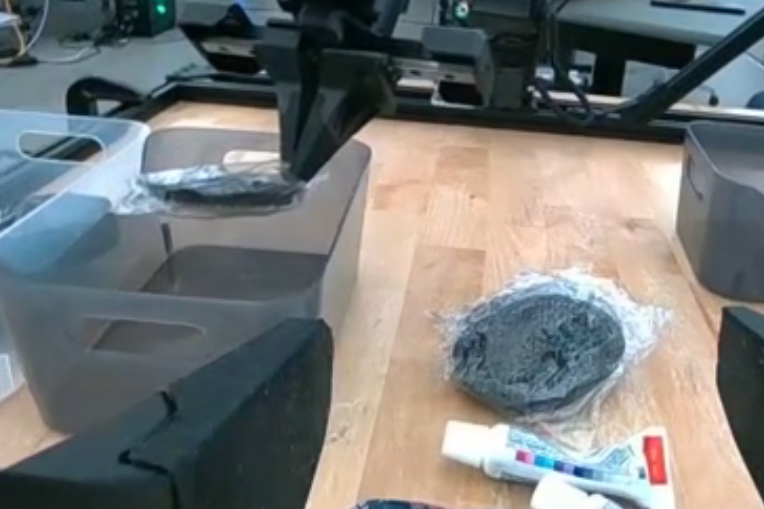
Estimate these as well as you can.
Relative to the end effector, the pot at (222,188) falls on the left.
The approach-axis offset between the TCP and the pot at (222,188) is 245 millimeters.
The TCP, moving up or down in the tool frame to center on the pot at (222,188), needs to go 56 millimeters down.
